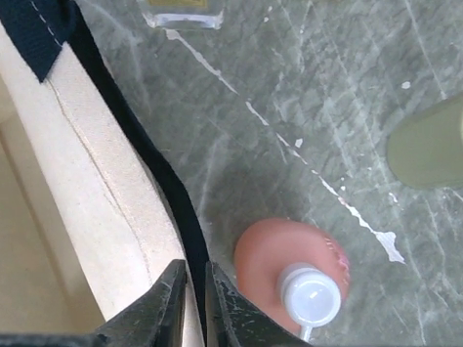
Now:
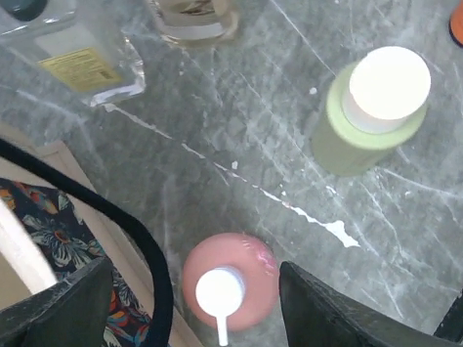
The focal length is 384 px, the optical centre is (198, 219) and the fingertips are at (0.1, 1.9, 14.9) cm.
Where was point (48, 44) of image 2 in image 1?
out of view
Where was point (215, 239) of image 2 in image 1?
[287, 229]
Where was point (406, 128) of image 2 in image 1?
out of view
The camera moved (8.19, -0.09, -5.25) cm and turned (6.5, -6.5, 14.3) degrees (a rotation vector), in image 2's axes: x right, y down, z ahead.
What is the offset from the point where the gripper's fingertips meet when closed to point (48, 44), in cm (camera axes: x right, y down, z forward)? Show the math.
Match in image 1: out of view, so can't triangulate
Depth ≈ 30.5 cm
Right of the camera ≈ -12.1 cm
Down from the camera ≈ -14.1 cm
From the fingertips = (right, down, depth) - fingertips = (-12.1, -14.1, 30.5) - (0.1, 1.9, 14.9) = (-12.2, -16.0, 15.6) cm
If I closed now, would that point be between the fingertips? no
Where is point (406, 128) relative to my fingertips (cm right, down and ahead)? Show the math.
Match in image 1: out of view, so can't triangulate
Depth ≈ 26.6 cm
Right of the camera ≈ 14.6 cm
Down from the camera ≈ -6.4 cm
From the fingertips = (right, down, depth) - fingertips = (14.6, -6.4, 26.6) - (0.1, 1.9, 14.9) = (14.5, -8.3, 11.7) cm
If I closed now, would that point be between the fingertips? no
